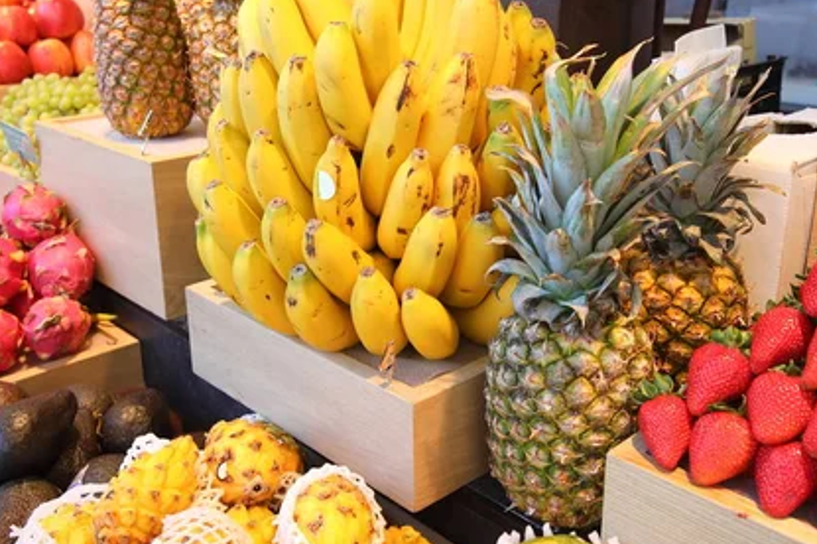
Query: the camera and the yellow banana at column 390, row 133 less than 35 cm apart? (yes/no)
Result: no
Query: Could you estimate how far the pineapple at column 573, row 290 is from the camera?
Result: roughly 80.6 cm
Query: the depth at the banana bunch at column 369, row 150?
Result: roughly 89.3 cm
Query: Which has more distance from the camera: the spot at pixel column 323, row 113 or the spot at pixel column 6, row 503?
Result: the spot at pixel column 6, row 503
Query: what is distance of the spot at pixel column 237, row 361 to the camera
Result: roughly 101.7 cm
Query: I'd like the distance from the camera to the spot at pixel column 10, row 446.
Result: roughly 106.6 cm
